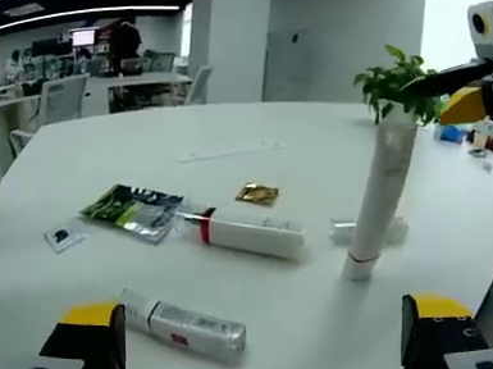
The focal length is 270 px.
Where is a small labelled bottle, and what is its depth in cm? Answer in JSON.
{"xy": [274, 237], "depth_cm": 31.8}
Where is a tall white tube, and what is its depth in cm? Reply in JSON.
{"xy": [397, 128], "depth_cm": 22.6}
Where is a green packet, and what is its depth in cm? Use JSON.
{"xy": [141, 212], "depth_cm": 38.2}
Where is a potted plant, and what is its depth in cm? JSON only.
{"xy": [382, 83], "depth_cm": 98.3}
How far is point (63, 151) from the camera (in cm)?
58.8
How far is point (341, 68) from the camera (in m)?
2.936
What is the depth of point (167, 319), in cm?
20.0
